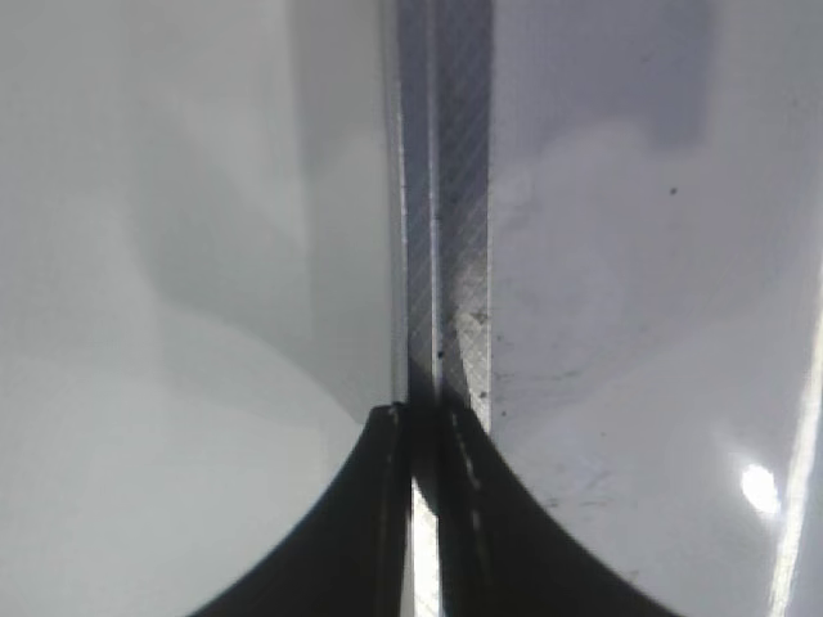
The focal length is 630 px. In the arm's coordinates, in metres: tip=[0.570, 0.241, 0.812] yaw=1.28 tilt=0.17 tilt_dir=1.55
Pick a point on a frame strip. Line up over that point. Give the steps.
Frame strip: pixel (449, 193)
Going straight down, the gripper lands at: (412, 428)
Gap right in the picture ≈ 0.006 m
Gap up in the picture ≈ 0.051 m
Picture right, in the arm's axes = (cos(yaw), sin(yaw)) = (cos(1.28), sin(1.28)) = (0.287, 0.958)
Picture up, in the arm's axes = (-sin(yaw), cos(yaw)) = (-0.958, 0.287)
Move = gap right × picture right + gap up × picture up = 0.006 × (0.287, 0.958) + 0.051 × (-0.958, 0.287) = (-0.047, 0.020) m
New position = tip + move = (0.570, 0.241) + (-0.047, 0.020) = (0.523, 0.261) m
Length of the move = √((-0.047)² + 0.020²) = 0.051 m
Lined up to begin with (within 0.02 m)? 0.051 ≥ 0.02, so no
